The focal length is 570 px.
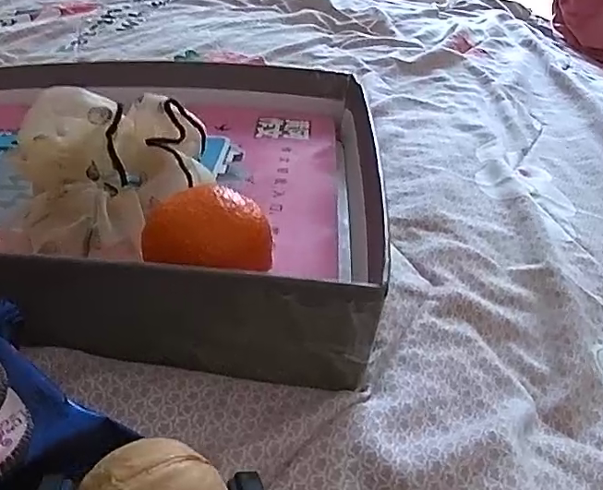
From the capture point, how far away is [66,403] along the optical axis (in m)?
0.117

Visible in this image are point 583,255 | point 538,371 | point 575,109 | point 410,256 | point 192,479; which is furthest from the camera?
point 575,109

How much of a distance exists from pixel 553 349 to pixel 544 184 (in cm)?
15.7

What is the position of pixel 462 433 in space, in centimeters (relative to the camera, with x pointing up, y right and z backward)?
(-5.2, 4.9, -15.5)

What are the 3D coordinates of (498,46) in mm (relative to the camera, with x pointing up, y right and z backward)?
(230, 235, -601)

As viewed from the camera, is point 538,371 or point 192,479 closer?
point 192,479

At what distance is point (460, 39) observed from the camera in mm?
568

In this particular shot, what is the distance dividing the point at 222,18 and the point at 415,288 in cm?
45.7

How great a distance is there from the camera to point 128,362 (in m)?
0.165

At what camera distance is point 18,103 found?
0.349 meters

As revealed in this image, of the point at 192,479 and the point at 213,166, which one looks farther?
the point at 213,166

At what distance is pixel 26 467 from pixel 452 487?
10.6 cm

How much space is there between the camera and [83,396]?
0.490 ft

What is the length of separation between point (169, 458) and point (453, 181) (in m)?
0.242

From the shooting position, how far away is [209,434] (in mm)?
144

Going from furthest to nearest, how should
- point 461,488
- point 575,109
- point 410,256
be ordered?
point 575,109 → point 410,256 → point 461,488

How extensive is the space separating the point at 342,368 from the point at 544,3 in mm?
3056

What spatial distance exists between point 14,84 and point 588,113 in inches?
17.80

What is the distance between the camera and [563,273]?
23.6 cm

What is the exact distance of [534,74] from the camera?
1.750 feet

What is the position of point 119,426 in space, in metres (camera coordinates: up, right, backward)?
(-0.041, -0.041, -0.119)

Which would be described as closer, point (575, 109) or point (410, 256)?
point (410, 256)

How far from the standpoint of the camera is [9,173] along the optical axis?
7.72 inches
